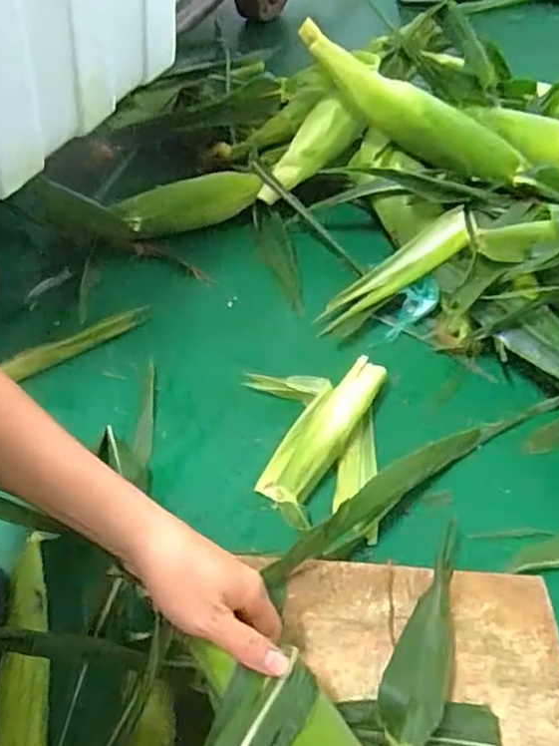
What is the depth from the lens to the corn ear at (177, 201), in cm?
77.0
